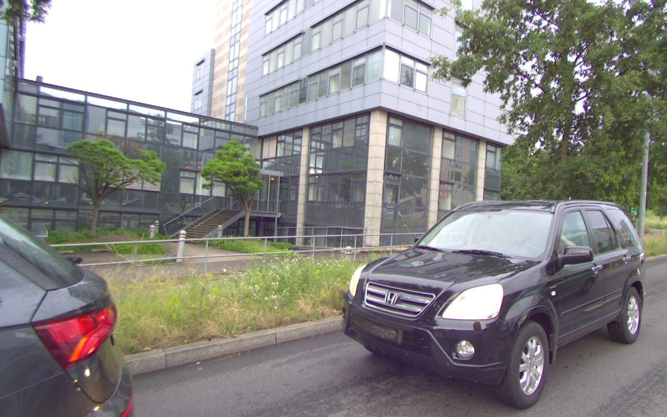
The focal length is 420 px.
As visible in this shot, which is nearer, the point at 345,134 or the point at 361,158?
the point at 361,158

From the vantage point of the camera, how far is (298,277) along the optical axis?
6.86 m

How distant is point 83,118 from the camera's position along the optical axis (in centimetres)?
2838

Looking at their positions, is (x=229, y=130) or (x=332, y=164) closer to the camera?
(x=332, y=164)

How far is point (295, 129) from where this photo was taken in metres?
31.6

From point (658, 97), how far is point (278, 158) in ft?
85.6

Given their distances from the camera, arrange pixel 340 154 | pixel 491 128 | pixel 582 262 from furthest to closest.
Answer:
1. pixel 491 128
2. pixel 340 154
3. pixel 582 262

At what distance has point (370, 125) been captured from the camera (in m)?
24.7

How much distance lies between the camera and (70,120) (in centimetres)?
3303

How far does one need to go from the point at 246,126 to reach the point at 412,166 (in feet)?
51.5

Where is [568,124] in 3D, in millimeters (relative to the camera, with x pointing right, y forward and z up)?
(7552, 13323, 2594)

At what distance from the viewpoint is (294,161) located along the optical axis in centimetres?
3162

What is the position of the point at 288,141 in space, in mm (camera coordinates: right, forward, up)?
(-3593, 34484, 5235)

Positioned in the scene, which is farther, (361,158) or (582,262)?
(361,158)

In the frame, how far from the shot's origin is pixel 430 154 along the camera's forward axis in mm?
26739

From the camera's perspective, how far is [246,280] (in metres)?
7.09

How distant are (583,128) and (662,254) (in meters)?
5.80

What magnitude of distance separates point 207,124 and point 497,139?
21902 mm

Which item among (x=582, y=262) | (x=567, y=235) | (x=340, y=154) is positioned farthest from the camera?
(x=340, y=154)

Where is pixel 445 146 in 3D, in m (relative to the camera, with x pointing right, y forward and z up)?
(7.81, 29.17, 4.13)

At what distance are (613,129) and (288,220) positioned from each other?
2283 centimetres

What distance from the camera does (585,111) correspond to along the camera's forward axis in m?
12.9

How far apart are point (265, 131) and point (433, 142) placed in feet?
46.8
